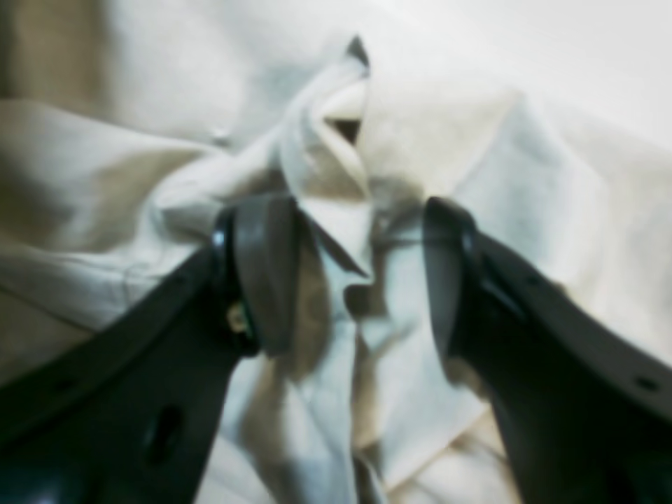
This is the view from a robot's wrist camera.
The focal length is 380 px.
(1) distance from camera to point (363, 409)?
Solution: 11.2 cm.
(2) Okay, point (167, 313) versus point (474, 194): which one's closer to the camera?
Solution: Point (167, 313).
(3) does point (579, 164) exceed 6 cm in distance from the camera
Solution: Yes.
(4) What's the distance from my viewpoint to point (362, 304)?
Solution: 11.3 cm.
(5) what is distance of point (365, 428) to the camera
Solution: 11.2 cm.
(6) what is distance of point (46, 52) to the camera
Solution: 12.1 cm.
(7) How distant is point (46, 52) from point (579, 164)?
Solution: 16.5 cm.
